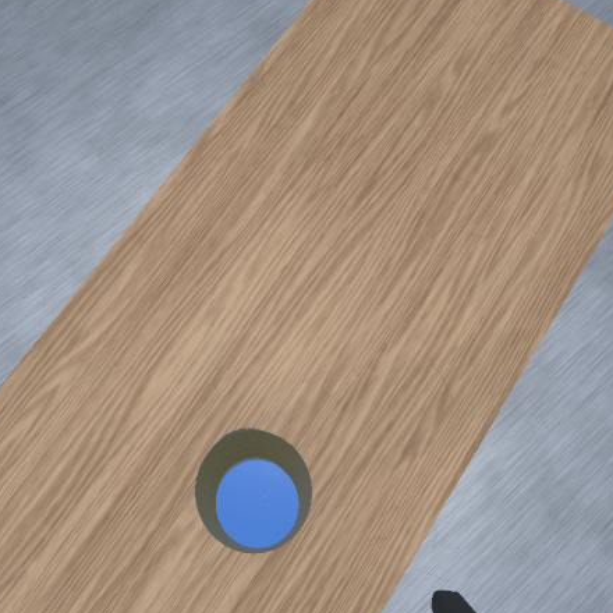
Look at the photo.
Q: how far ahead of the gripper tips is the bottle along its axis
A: 71 millimetres
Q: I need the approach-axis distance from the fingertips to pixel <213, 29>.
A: 319 millimetres
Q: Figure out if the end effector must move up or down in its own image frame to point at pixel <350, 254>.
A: Up
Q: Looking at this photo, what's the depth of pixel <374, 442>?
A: 305 millimetres
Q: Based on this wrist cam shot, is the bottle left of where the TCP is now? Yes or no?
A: No
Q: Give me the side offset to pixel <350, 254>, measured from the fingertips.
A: 85 millimetres to the right
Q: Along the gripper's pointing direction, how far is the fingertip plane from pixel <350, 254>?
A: 236 millimetres
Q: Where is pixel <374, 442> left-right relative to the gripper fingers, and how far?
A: 93 millimetres to the right
